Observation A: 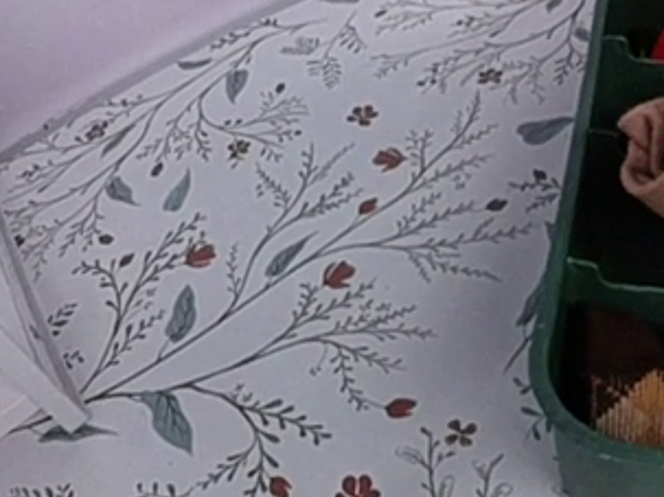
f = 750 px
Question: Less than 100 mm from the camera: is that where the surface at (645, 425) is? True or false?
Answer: False.

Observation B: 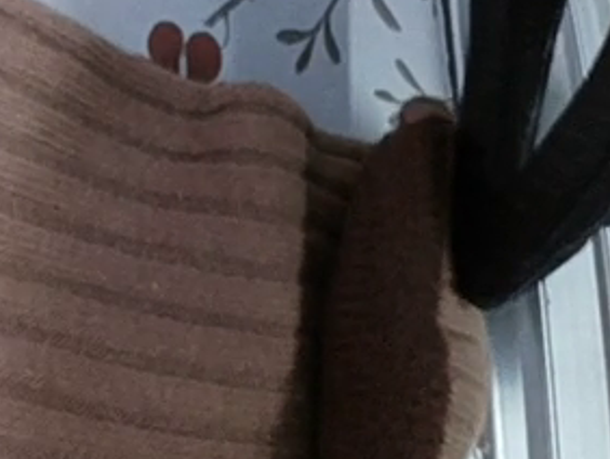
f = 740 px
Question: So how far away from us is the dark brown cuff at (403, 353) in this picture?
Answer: 86 mm.

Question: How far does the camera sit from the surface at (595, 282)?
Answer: I'd estimate 155 mm.

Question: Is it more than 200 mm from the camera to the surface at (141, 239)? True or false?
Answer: False.

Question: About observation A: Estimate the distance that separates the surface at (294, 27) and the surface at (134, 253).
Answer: Approximately 193 mm.

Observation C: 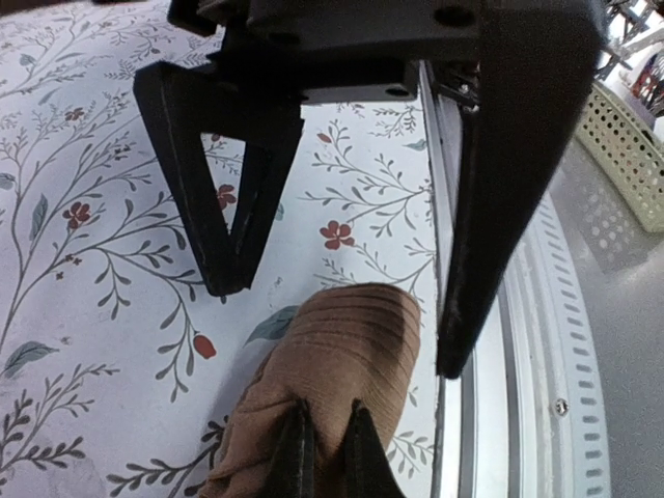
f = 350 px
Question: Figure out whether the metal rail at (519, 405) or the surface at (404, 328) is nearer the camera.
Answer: The surface at (404, 328) is in front.

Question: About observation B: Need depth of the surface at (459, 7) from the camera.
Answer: Maybe 148 mm.

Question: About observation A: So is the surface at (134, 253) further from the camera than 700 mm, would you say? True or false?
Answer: False.

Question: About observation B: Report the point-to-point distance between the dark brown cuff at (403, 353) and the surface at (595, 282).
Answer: Around 87 mm, point to point.

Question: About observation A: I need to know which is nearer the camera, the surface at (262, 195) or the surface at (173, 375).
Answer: It looks like the surface at (173, 375) is nearer.

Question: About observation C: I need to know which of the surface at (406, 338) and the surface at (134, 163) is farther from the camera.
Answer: The surface at (134, 163) is further.

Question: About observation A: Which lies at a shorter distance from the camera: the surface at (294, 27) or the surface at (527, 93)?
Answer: The surface at (527, 93).

